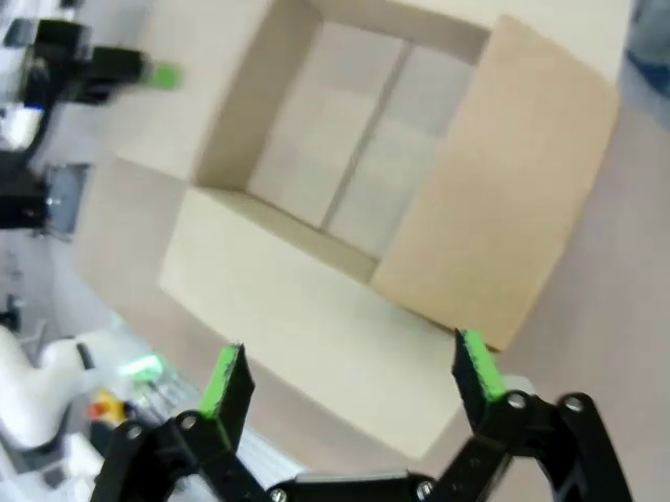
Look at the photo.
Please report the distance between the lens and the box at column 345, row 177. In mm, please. Estimated at 427 millimeters.
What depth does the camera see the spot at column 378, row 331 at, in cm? It's about 31.6 centimeters away.
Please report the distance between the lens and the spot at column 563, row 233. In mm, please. 255 millimeters from the camera.
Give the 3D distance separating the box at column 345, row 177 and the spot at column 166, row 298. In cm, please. The distance is about 33.5 centimeters.
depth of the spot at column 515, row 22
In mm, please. 221 millimeters, roughly.
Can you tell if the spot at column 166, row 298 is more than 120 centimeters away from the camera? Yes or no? no
